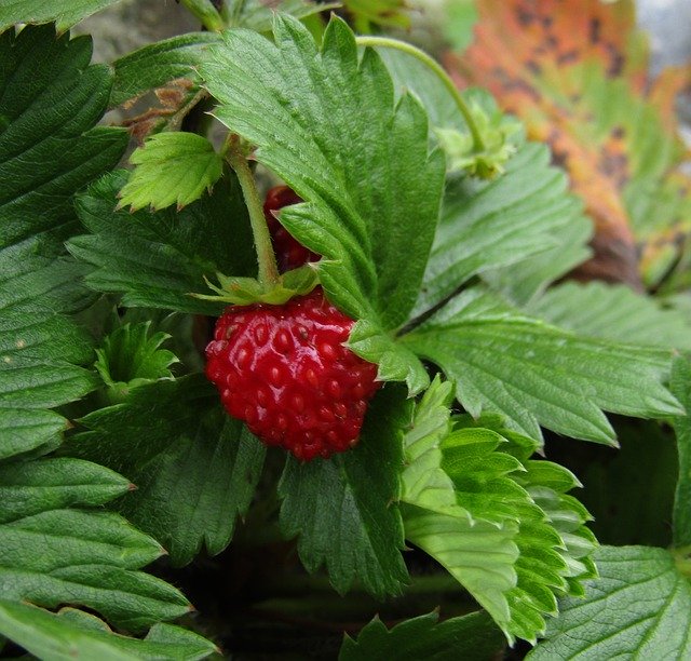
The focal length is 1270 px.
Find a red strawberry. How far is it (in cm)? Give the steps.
Position in the image: (293, 374)
Endpoints: (224, 313), (357, 434)
Size in pixels = √((357 − 224)² + (434 − 313)²) = 180 px
Physical size ≈ 1.4 cm
Distance = focal length × physical size ÷ size in pixels = 1270 × 1.4 ÷ 180 = 9.9 cm
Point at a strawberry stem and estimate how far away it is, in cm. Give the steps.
Position in the image: (254, 214)
Endpoints: (232, 135), (273, 286)
Size in pixels = √((273 − 232)² + (286 − 135)²) = 156 px
Physical size ≈ 1.2 cm
Distance = focal length × physical size ÷ size in pixels = 1270 × 1.2 ÷ 156 = 9.8 cm
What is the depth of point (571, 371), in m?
0.107
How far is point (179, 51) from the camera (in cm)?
10.6
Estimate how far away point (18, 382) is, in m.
0.096
